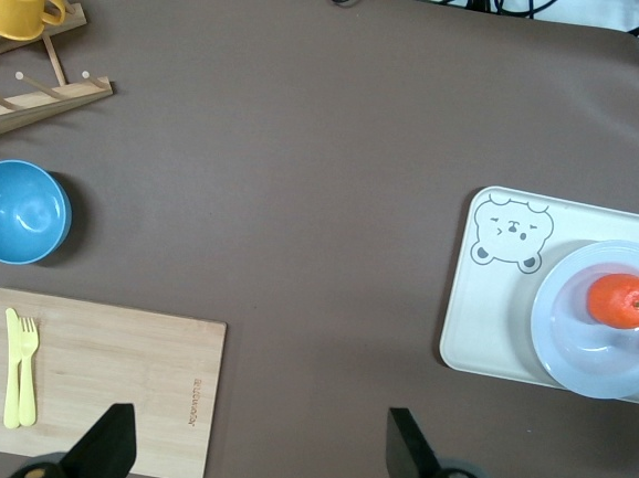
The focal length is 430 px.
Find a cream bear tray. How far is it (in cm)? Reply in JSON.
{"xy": [520, 232], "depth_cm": 60.6}
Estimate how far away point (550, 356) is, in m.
0.617
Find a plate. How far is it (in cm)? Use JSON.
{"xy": [588, 356], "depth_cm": 61.8}
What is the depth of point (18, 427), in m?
0.612
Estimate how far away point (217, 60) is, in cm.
59.0
